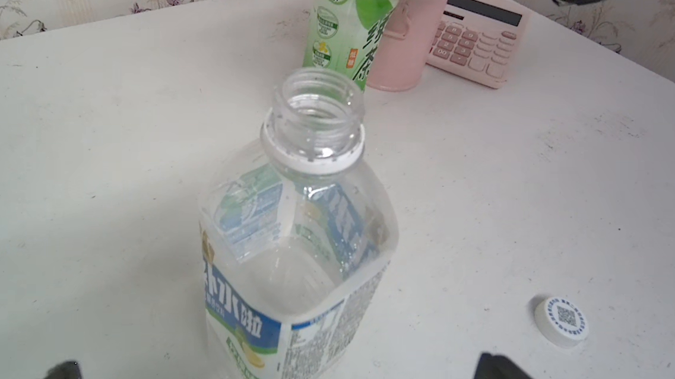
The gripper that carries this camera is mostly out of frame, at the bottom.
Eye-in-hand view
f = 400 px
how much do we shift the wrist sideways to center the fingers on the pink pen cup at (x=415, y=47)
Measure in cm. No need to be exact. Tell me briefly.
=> 14cm to the right, more or less.
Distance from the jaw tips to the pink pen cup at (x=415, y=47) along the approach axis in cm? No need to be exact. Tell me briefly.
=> Approx. 36cm.
